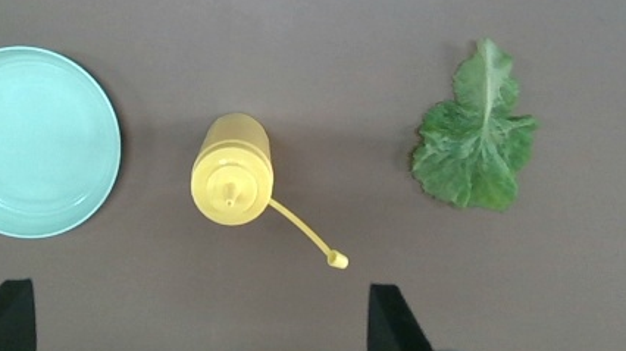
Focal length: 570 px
1. For the leaf located at x=473, y=147, is its width over 22 cm? Answer yes or no.
no
2. What is the maximum extent of the leaf located at x=473, y=147? I need it in cm. Roughly is fine. Use a full sentence.
Measured end to end, the leaf located at x=473, y=147 is approximately 16 cm.
3. I'd like to know the distance between the yellow squeeze bottle located at x=232, y=171 and the leaf located at x=473, y=147. I need it in cm. Roughly is fine. Use a full sentence.
The yellow squeeze bottle located at x=232, y=171 and the leaf located at x=473, y=147 sit about 28 cm from each other.
4. Depth reading at the mint green plate located at x=24, y=125? I need it in cm. Roughly is fine. Use a full sentence.
From where the picture was taken, the mint green plate located at x=24, y=125 is about 59 cm away.
5. Which one is more distant from the lens: the leaf located at x=473, y=147 or the yellow squeeze bottle located at x=232, y=171? Use a full sentence.
Ranking the leaf located at x=473, y=147 and the yellow squeeze bottle located at x=232, y=171 by depth, the farther comes out as the leaf.
